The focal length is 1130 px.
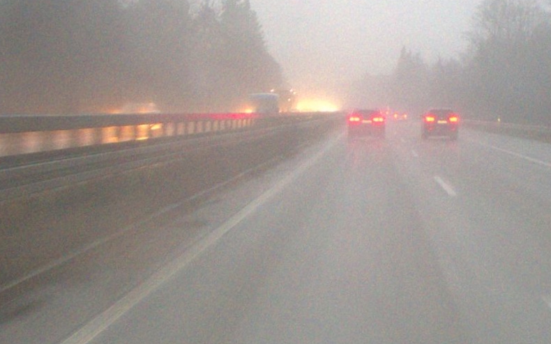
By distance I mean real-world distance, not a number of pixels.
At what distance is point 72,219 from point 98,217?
660 mm

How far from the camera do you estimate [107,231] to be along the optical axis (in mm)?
12456

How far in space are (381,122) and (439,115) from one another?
494 centimetres

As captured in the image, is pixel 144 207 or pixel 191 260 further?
pixel 144 207

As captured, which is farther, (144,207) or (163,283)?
(144,207)

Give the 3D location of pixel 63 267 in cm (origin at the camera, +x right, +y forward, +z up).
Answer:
(-187, 1041, -81)

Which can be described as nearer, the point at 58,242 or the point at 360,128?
the point at 58,242

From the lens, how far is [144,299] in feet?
30.9

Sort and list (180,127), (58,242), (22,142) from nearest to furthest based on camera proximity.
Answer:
(58,242)
(22,142)
(180,127)

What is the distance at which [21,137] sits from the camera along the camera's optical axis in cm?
1343

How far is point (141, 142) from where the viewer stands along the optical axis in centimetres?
2014

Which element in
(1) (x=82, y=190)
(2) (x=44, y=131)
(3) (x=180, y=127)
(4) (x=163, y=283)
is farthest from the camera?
(3) (x=180, y=127)

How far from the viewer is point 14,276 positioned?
9.30 meters

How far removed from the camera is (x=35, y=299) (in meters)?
9.72

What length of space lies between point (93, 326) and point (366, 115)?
47.8m

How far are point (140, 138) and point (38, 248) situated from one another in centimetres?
969

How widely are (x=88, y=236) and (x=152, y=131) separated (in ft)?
30.5

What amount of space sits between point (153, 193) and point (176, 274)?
6.59 metres

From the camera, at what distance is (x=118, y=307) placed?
911cm

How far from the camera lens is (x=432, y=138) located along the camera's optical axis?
2337 inches

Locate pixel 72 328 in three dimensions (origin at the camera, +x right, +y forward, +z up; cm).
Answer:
(-138, 804, -102)

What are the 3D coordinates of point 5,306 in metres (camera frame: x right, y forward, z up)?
(-2.00, 8.83, -0.95)

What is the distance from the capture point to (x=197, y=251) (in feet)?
40.2
